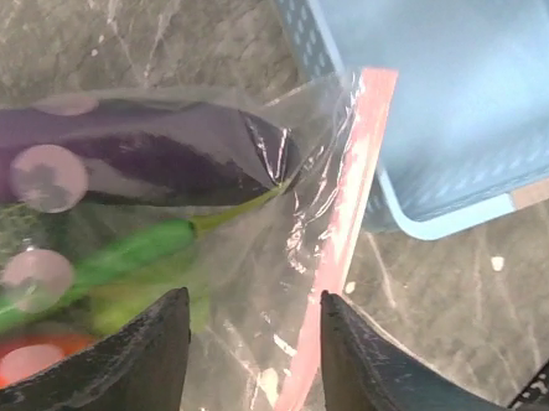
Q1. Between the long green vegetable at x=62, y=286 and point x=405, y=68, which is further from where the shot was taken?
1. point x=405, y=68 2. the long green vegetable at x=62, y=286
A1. 1

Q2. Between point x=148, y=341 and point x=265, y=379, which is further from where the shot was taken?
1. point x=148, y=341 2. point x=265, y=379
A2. 2

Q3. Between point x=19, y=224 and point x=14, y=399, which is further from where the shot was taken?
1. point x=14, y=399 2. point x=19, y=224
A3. 2

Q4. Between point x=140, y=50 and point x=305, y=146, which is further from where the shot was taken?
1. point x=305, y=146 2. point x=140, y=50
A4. 2

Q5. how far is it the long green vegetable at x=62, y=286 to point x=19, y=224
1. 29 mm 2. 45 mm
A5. 1

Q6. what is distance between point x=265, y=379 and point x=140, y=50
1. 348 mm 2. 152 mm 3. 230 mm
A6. 3

